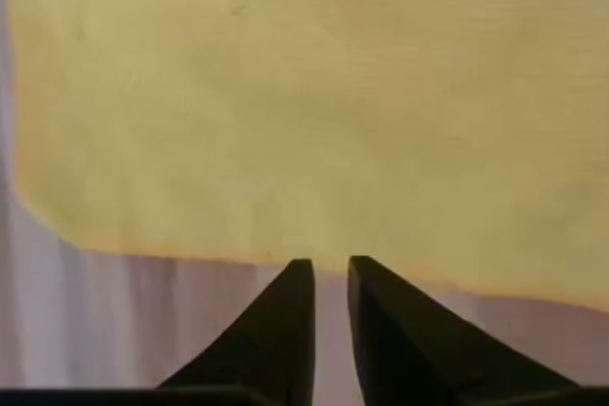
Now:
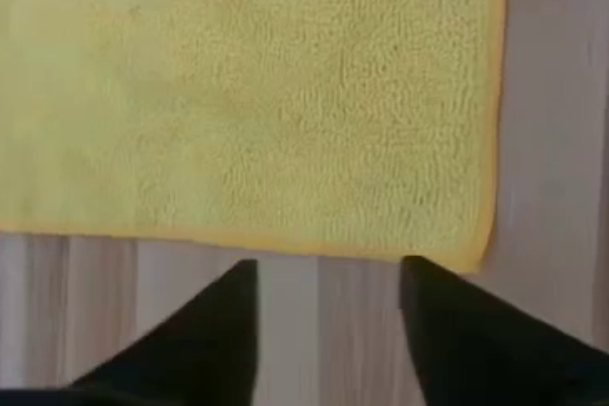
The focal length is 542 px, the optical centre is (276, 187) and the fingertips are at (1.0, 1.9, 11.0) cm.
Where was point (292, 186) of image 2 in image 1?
[446, 210]
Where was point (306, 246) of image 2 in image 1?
[463, 280]
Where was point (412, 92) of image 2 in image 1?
[604, 103]
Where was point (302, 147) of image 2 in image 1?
[455, 167]
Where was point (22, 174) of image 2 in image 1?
[118, 192]
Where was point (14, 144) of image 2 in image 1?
[107, 161]
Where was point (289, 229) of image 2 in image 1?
[442, 260]
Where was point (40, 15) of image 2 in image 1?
[125, 19]
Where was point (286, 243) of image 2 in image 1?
[438, 275]
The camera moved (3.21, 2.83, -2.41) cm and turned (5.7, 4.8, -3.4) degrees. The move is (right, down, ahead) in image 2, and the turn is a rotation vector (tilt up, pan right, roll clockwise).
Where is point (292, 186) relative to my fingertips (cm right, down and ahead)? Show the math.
Same point in image 1: (446, 210)
Lens distortion: small
Corrected for the turn = (446, 210) rotated by (-5.7, -4.8, 3.4) degrees = (395, 272)
Disparity in x = 395 − 292 = 103 px
Pixels from centre = 395 − 276 = 119 px
Depth = (focal length × move right − pixels from centre × move ahead) ÷ disparity = (542 × 3.21 − 119 × (-2.41)) ÷ 103 = (1739.82 − (-286.79)) ÷ 103 = 2026.61 ÷ 103 = 19.7 cm
Right of the camera = (x − centre x) × depth ÷ focal length = (292 − 276) × 19.7 ÷ 542 = 0.6 cm
Down from the camera = (y − centre y) × depth ÷ focal length = (186 − 187) × 19.7 ÷ 542 = 0.0 cm
Offset = (right, down, depth) − fingertips = (0.6, 0.0, 19.7) − (1.0, 1.9, 11.0) = (-0.4, -1.9, 8.7) cm
Is that point where the fingertips would close? no
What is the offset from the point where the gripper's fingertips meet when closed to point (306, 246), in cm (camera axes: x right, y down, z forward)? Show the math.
Same point in image 1: (463, 280)
Lens distortion: small
Corrected for the turn = (463, 280) rotated by (-5.7, -4.8, 3.4) degrees = (410, 343)
Disparity in x = 410 − 306 = 104 px
Pixels from centre = 410 − 276 = 134 px
Depth = (focal length × move right − pixels from centre × move ahead) ÷ disparity = (542 × 3.21 − 134 × (-2.41)) ÷ 104 = (1739.82 − (-322.94)) ÷ 104 = 2062.76 ÷ 104 = 19.8 cm
Right of the camera = (x − centre x) × depth ÷ focal length = (306 − 276) × 19.8 ÷ 542 = 1.1 cm
Down from the camera = (y − centre y) × depth ÷ focal length = (246 − 187) × 19.8 ÷ 542 = 2.2 cm
Offset = (right, down, depth) − fingertips = (1.1, 2.2, 19.8) − (1.0, 1.9, 11.0) = (0.1, 0.3, 8.8) cm
Is that point where the fingertips would close? no
